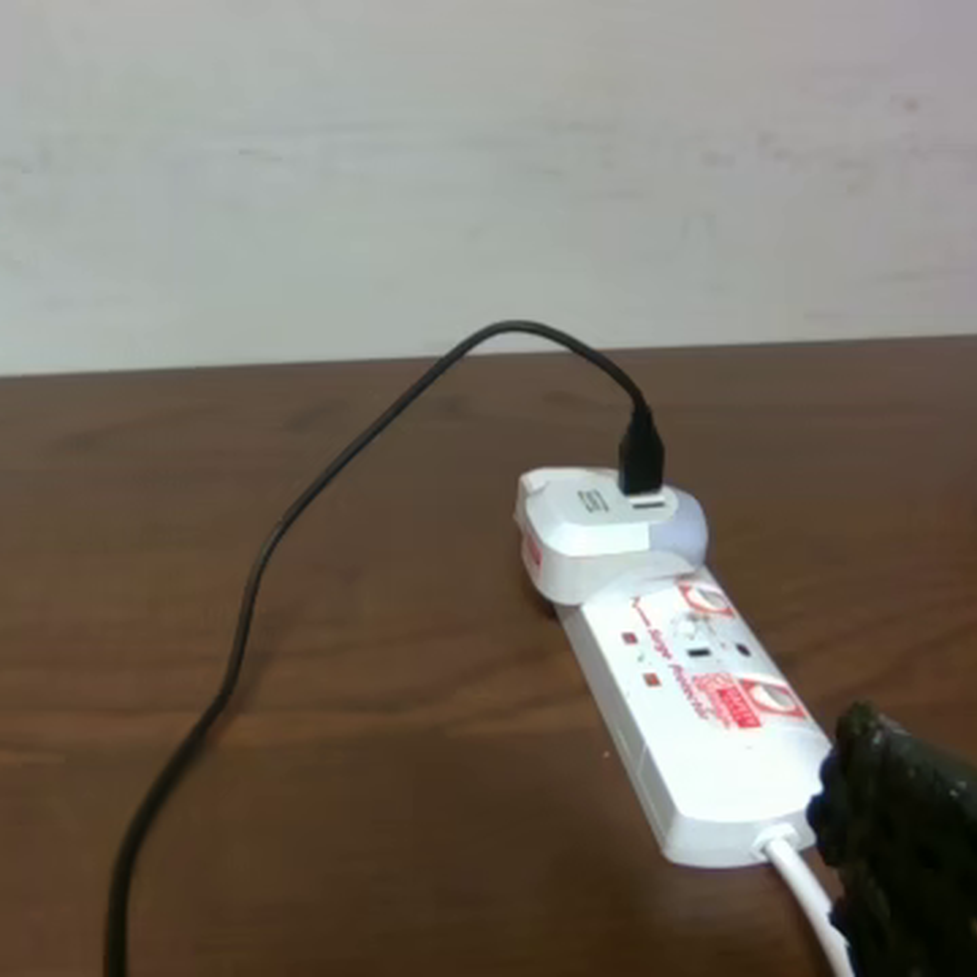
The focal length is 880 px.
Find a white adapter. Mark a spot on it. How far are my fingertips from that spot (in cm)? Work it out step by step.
Where the fingertips would meet: at (359, 808), depth: about 9.5 cm
White adapter: at (723, 744), depth: about 27.5 cm
Forward = object depth - fingertip depth = 27.5 - 9.5 = 18.0 cm
Right of the fingertips: about 11.4 cm
Down from the fingertips: about 4.7 cm
Straight-line distance = sqrt(forward^2 + right^2 + down^2) = sqrt(18.0^2 + 11.4^2 + 4.7^2) = 21.8 cm
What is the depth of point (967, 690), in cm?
33.1
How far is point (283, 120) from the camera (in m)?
0.539
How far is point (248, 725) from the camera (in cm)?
32.4
